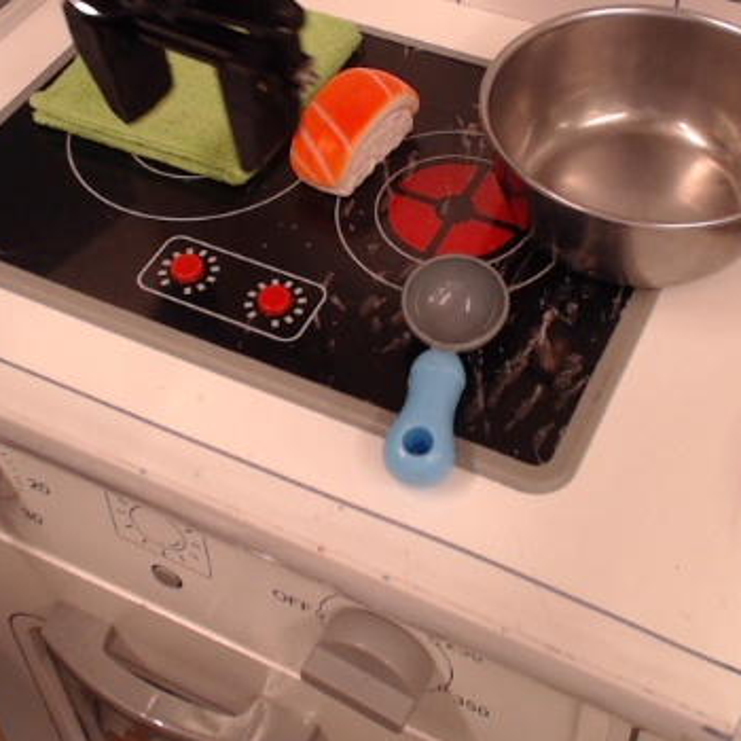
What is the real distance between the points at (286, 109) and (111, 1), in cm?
6.8
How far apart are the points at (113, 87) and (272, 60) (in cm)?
7.5
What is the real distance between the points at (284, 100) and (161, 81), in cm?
7.3
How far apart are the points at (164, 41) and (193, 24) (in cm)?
1.3
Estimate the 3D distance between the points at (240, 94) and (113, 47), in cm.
6.1
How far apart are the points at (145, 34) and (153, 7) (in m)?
0.030
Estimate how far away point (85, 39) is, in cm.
42.6
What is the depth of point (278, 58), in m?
0.395
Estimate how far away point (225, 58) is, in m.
0.406
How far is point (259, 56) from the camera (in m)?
0.392
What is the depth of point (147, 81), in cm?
45.2
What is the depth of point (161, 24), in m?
0.415
